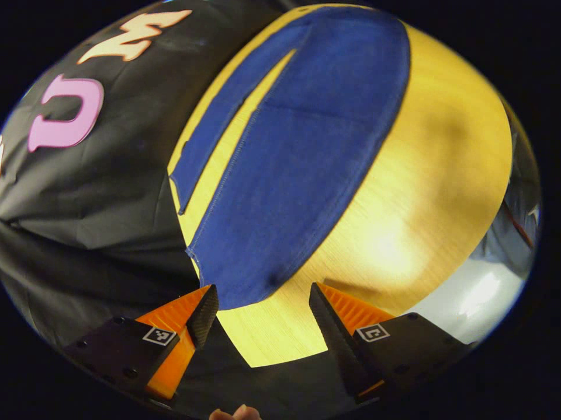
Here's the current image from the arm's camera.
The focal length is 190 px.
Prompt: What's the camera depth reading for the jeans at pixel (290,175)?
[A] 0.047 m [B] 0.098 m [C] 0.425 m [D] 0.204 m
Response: D

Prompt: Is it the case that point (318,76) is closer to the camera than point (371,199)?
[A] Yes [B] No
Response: B

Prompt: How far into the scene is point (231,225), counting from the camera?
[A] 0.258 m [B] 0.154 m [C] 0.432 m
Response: A

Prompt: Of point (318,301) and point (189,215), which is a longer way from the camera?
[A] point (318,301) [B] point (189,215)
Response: B

